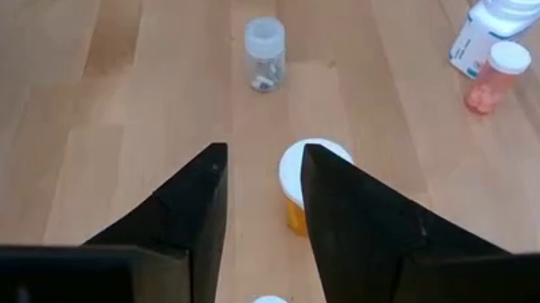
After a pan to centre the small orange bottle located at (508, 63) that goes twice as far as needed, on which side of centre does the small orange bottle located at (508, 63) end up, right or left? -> left
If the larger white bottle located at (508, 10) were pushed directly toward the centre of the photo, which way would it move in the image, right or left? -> left
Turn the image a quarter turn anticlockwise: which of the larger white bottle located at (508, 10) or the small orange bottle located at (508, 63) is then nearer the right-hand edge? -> the small orange bottle
